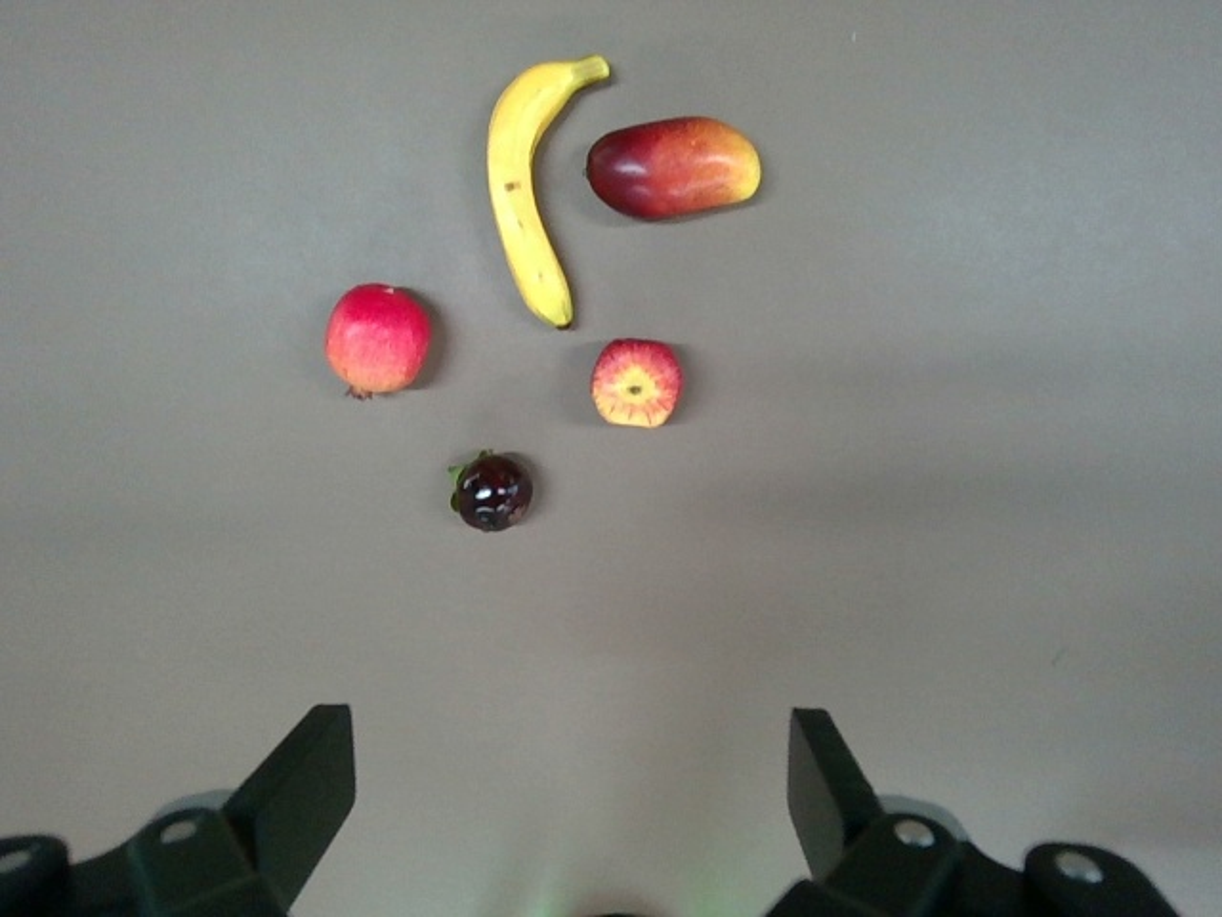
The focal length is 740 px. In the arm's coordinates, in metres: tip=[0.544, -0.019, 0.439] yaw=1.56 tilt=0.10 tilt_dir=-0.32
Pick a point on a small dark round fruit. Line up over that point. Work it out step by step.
Small dark round fruit: pixel (495, 491)
Going straight down, the gripper lands at: (621, 441)
Gap right in the image ≈ -0.096 m
Gap up in the image ≈ -0.031 m
Image right, in the arm's axes = (cos(yaw), sin(yaw)) = (cos(1.56), sin(1.56)) = (0.011, 1.000)
Image up, in the arm's axes = (-sin(yaw), cos(yaw)) = (-1.000, 0.011)
Move = gap right * image right + gap up * image up = -0.096 * (0.011, 1.000) + (-0.031) * (-1.000, 0.011) = (0.030, -0.096) m
New position = tip + move = (0.544, -0.019) + (0.030, -0.096) = (0.574, -0.115) m
Distance to move = sqrt(0.030^2 + (-0.096)^2) = 0.101 m
Lined up to begin with (within 0.02 m)? 0.101 >= 0.02, so no
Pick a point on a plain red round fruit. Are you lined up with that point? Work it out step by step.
Plain red round fruit: pixel (377, 339)
Going straight down, the gripper lands at: (621, 441)
Gap right in the image ≈ -0.172 m
Gap up in the image ≈ 0.086 m
Image right, in the arm's axes = (cos(yaw), sin(yaw)) = (cos(1.56), sin(1.56)) = (0.011, 1.000)
Image up, in the arm's axes = (-sin(yaw), cos(yaw)) = (-1.000, 0.011)
Move = gap right * image right + gap up * image up = -0.172 * (0.011, 1.000) + 0.086 * (-1.000, 0.011) = (-0.088, -0.171) m
New position = tip + move = (0.544, -0.019) + (-0.088, -0.171) = (0.456, -0.190) m
Distance to move = sqrt((-0.088)^2 + (-0.171)^2) = 0.192 m
Lined up (within 0.02 m)? 0.192 >= 0.02, so no
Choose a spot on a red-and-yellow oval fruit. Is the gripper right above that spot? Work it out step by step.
Red-and-yellow oval fruit: pixel (671, 167)
Going straight down, the gripper lands at: (621, 441)
Gap right in the image ≈ 0.038 m
Gap up in the image ≈ 0.199 m
Image right, in the arm's axes = (cos(yaw), sin(yaw)) = (cos(1.56), sin(1.56)) = (0.011, 1.000)
Image up, in the arm's axes = (-sin(yaw), cos(yaw)) = (-1.000, 0.011)
Move = gap right * image right + gap up * image up = 0.038 * (0.011, 1.000) + 0.199 * (-1.000, 0.011) = (-0.199, 0.040) m
New position = tip + move = (0.544, -0.019) + (-0.199, 0.040) = (0.345, 0.021) m
Distance to move = sqrt((-0.199)^2 + 0.040^2) = 0.203 m
Lined up (within 0.02 m)? 0.203 >= 0.02, so no
